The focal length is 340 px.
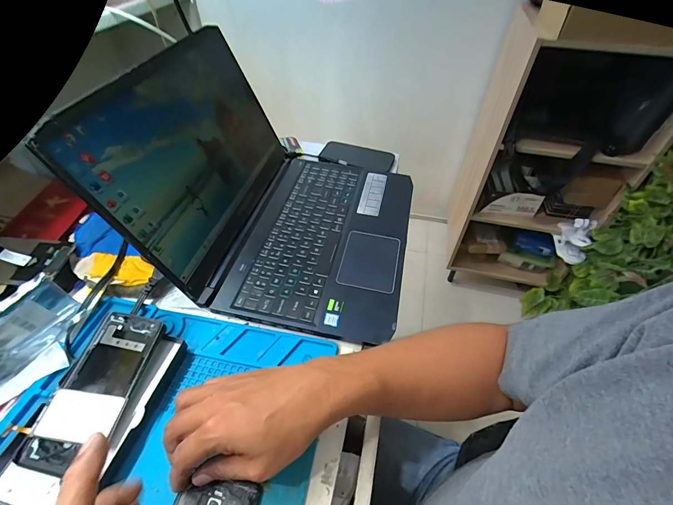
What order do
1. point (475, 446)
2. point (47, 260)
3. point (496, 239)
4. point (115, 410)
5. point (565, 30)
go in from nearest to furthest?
point (115, 410), point (47, 260), point (475, 446), point (565, 30), point (496, 239)

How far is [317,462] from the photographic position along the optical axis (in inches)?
13.15

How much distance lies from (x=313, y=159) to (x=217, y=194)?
0.867 ft

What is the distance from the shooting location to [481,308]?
1420 mm

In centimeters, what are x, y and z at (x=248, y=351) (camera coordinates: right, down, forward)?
(-10.7, 12.0, 41.3)

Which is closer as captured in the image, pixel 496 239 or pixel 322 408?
pixel 322 408

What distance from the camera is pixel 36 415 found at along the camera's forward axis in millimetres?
340

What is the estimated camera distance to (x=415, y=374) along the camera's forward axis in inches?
12.81

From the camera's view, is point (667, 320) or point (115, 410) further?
point (115, 410)

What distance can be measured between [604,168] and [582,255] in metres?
0.264

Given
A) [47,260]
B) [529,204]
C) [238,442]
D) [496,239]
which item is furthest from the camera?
[496,239]

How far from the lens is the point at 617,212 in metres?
0.926

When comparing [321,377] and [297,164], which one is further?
[297,164]

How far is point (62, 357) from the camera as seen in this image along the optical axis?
396 mm

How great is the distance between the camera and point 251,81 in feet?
6.214

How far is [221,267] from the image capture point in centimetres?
47.8

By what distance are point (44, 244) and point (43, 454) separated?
27.7 centimetres

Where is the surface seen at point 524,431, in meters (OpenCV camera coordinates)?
(0.146, 0.140, 0.264)

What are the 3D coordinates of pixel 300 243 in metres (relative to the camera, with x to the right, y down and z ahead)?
(-0.055, -0.014, 0.524)

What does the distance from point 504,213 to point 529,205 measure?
0.077 metres

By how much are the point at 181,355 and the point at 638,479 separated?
16.18 inches

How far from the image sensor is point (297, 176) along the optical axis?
25.76 inches

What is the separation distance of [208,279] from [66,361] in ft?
0.588
